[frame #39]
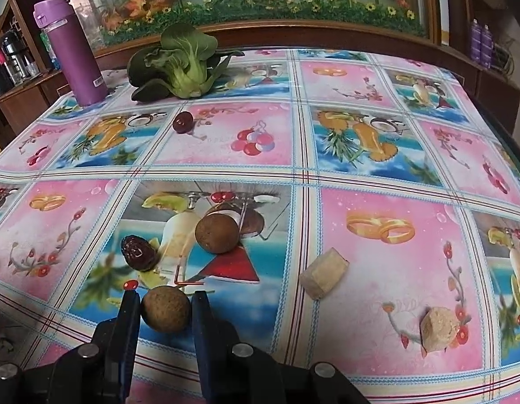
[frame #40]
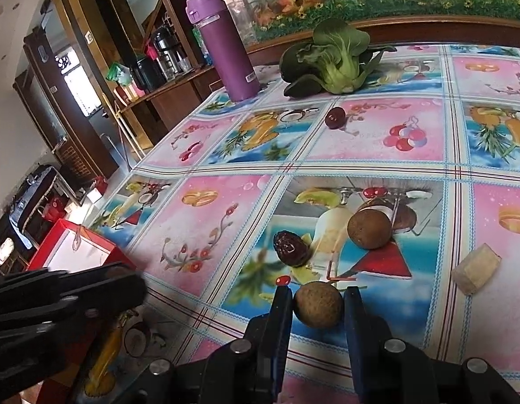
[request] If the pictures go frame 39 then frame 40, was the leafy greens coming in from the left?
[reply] yes
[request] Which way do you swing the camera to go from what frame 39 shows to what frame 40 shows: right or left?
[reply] left
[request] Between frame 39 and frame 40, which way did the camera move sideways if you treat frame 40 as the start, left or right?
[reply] right
